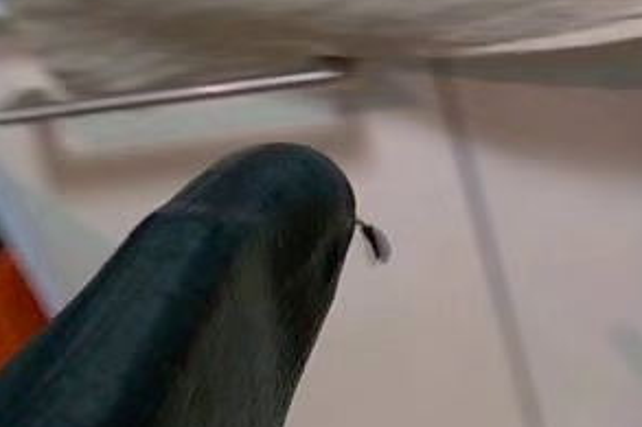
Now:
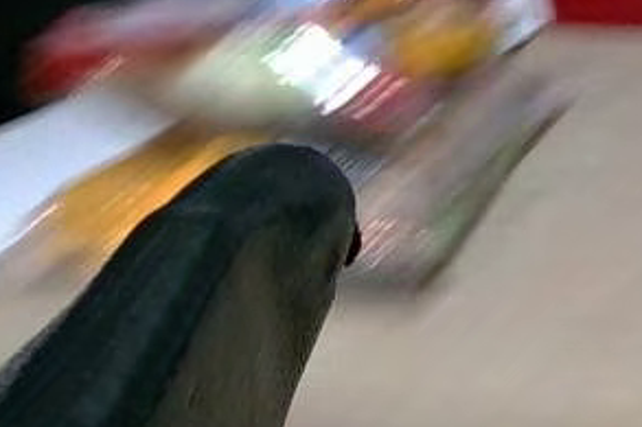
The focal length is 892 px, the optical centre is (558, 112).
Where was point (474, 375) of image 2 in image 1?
out of view
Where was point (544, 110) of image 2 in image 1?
out of view
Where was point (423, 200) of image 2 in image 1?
out of view
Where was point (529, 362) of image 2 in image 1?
out of view
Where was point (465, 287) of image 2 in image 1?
out of view
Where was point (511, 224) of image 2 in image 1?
out of view
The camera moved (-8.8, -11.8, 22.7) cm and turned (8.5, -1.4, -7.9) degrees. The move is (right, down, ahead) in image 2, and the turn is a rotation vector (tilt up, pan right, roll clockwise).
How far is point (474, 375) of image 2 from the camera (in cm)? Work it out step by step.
Same point in image 1: out of view, so can't triangulate
Depth ≈ 21.2 cm
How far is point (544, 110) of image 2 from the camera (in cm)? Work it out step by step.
Same point in image 1: out of view, so can't triangulate
Depth ≈ 36.2 cm
